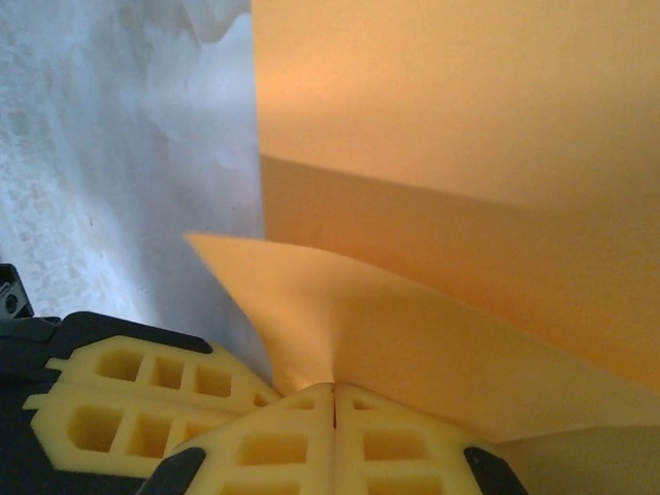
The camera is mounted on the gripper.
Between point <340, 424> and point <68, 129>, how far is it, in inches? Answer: 7.5 inches
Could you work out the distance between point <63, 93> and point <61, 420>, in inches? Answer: 6.1 inches
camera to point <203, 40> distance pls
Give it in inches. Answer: 3.9 inches
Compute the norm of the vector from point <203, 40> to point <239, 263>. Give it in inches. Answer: 2.2 inches
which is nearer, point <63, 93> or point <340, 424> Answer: point <340, 424>
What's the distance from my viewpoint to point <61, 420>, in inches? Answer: 3.3 inches
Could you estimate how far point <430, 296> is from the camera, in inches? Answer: 2.8 inches
